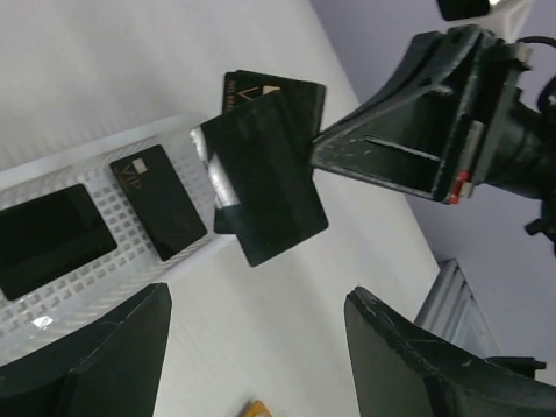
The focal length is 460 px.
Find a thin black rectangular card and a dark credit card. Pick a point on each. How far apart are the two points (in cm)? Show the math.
Thin black rectangular card: at (40, 239), depth ≈ 29.5 cm
Dark credit card: at (148, 179), depth ≈ 36.4 cm
Offset across the image ≈ 7.3 cm
Depth offset = 36.4 − 29.5 = 6.9 cm
Total distance = √(offset across the image² + depth offset²) = √(7.3² + 6.9²) = 10.0 cm
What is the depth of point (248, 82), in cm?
23.6
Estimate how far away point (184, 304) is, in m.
0.366
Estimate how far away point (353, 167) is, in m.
0.262
